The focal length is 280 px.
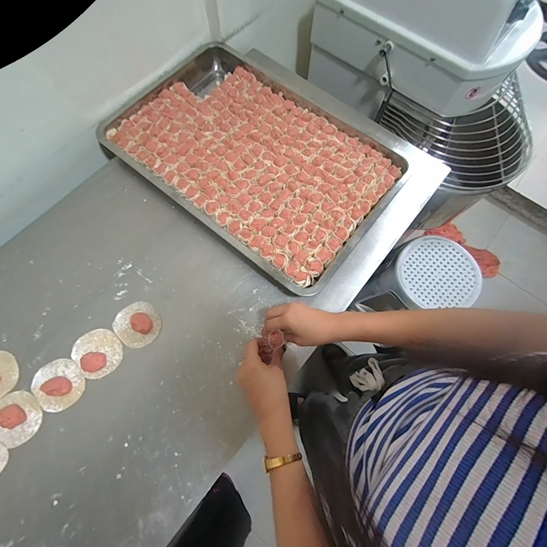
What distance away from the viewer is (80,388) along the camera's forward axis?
47.5 cm

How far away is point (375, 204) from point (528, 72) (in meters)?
2.202

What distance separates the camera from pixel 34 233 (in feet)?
1.861

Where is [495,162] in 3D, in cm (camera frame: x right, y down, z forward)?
(63.7, -31.8, 79.4)

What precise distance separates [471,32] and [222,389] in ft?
3.001

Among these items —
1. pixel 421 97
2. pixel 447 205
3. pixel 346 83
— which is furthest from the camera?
pixel 447 205

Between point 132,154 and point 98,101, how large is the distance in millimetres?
144

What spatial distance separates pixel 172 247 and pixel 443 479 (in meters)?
0.528

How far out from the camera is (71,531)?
0.414 metres

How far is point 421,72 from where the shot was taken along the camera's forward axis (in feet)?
2.301

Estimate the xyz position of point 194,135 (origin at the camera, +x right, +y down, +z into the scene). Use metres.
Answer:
(-0.177, -0.308, 0.615)

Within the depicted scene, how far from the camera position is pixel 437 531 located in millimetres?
158

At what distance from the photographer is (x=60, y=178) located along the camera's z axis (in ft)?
1.906

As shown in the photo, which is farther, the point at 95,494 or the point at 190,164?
the point at 190,164

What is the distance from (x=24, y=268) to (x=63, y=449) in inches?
13.39

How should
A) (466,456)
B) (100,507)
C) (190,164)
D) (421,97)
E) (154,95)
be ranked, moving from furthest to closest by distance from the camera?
(421,97)
(154,95)
(190,164)
(100,507)
(466,456)

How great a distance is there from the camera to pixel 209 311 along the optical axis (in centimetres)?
52.3

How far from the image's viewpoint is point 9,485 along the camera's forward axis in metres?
0.428

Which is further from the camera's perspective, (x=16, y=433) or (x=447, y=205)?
(x=447, y=205)

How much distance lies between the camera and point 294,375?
4.032 ft

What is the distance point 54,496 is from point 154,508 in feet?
0.509

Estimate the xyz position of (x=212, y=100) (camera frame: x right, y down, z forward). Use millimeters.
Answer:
(-142, -403, 645)

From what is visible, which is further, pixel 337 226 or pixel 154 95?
pixel 154 95
